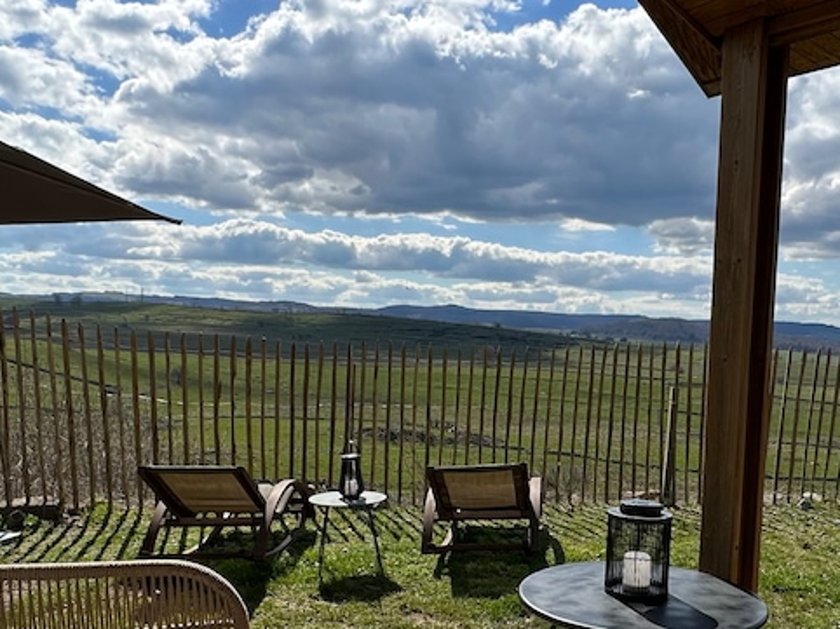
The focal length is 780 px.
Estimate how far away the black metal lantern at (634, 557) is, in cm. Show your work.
Edge pixels: (640, 497), (635, 602)
Actual size ≈ 34.0 cm
Size in the image = √((640 - 635)² + (602 - 497)²) = 105 px
Distance from the camera = focal length × actual size / size in the image = 780 × 34.0 / 105 = 252.6 cm
